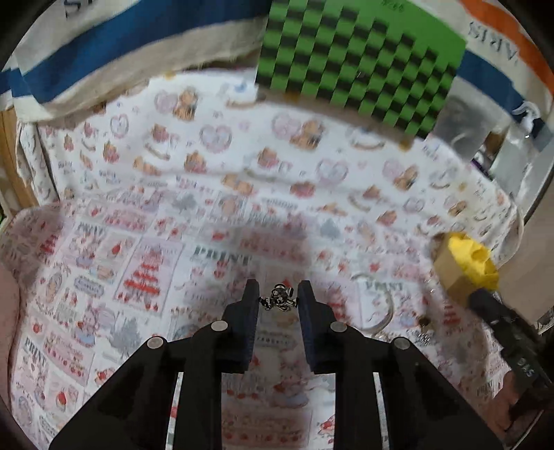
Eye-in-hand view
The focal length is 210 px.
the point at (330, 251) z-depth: 0.23 m
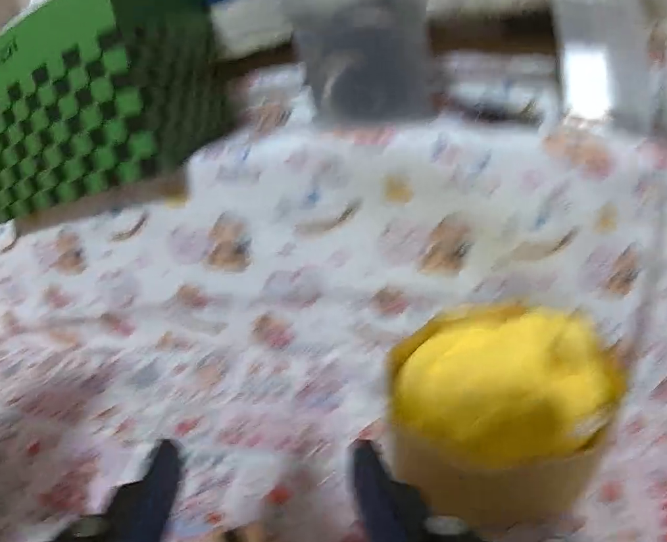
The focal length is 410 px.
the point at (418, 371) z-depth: 0.20 m
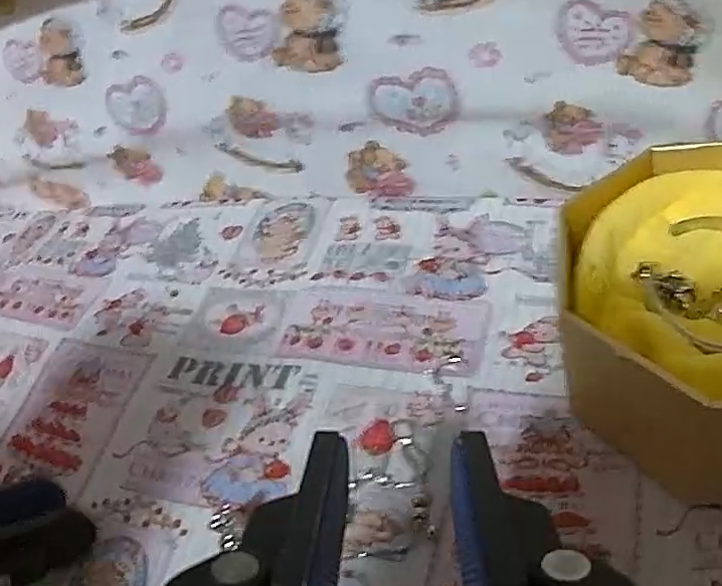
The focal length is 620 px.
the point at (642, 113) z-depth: 0.21 m
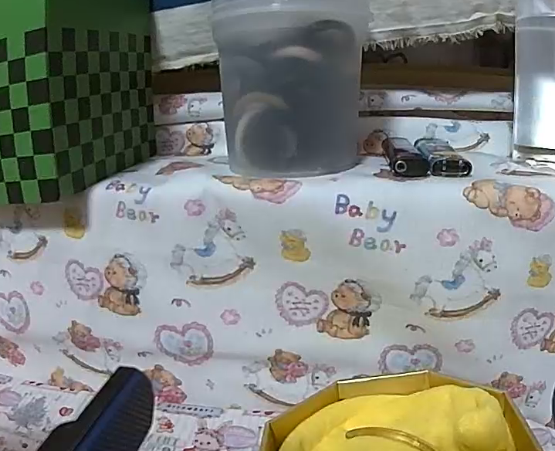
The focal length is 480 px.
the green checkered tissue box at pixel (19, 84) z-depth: 0.22 m
